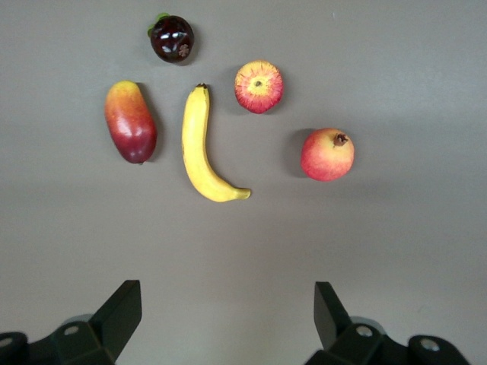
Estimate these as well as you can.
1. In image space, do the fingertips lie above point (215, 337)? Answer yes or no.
Yes.
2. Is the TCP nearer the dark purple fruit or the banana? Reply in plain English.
I'd say the banana.
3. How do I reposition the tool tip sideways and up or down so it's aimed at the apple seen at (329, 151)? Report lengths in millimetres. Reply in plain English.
125 millimeters right and 88 millimeters up to line up with the apple seen at (329, 151).
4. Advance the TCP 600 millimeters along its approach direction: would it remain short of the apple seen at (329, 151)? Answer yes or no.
No
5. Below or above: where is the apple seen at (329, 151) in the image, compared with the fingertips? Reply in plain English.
The apple seen at (329, 151) appears above the fingertips in the image.
